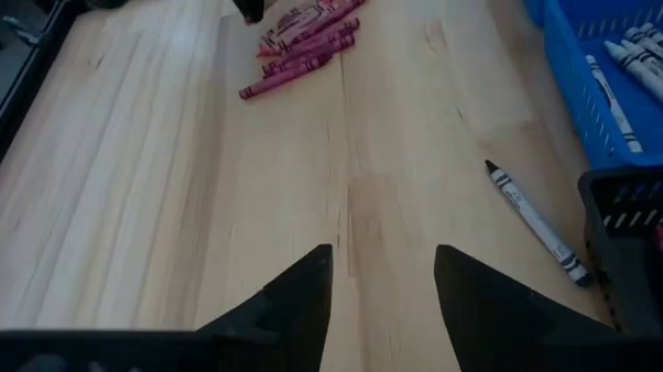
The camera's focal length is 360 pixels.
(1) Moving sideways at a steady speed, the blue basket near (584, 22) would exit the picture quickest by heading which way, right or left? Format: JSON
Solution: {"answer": "right"}
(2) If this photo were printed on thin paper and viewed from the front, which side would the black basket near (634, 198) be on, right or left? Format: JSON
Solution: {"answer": "right"}
